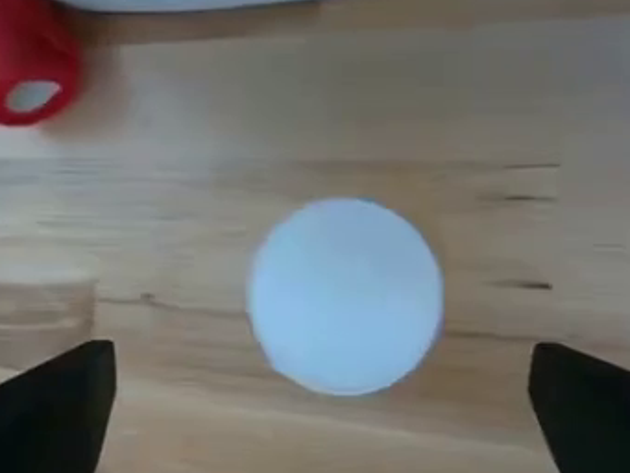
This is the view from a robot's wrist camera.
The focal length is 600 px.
| the spot at (257, 63) depth value | 212 millimetres |
| the spot at (372, 302) distance from viewpoint | 133 millimetres |
| distance between the spot at (422, 178) and the spot at (444, 422) | 79 millimetres |
